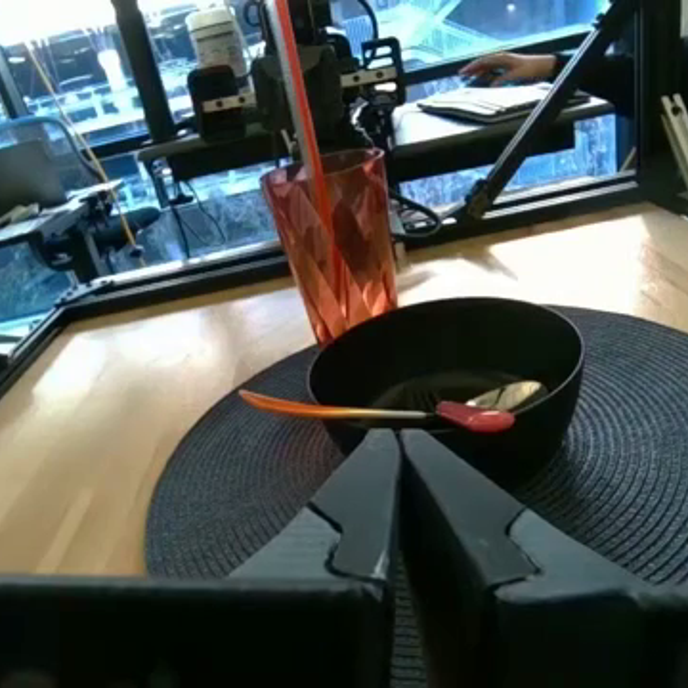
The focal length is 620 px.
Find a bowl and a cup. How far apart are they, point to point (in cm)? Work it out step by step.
Bowl: at (434, 352), depth ≈ 44.1 cm
Cup: at (341, 257), depth ≈ 43.6 cm
Gap across the image ≈ 9.5 cm
Depth gap = 44.1 - 43.6 = 0.5 cm
Total distance = √(gap across the image² + depth gap²) = √(9.5² + 0.5²) = 9.5 cm
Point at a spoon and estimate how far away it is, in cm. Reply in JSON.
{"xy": [484, 417], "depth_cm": 29.4}
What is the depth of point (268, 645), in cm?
3.5
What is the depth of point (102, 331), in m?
0.70
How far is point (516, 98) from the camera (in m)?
1.14
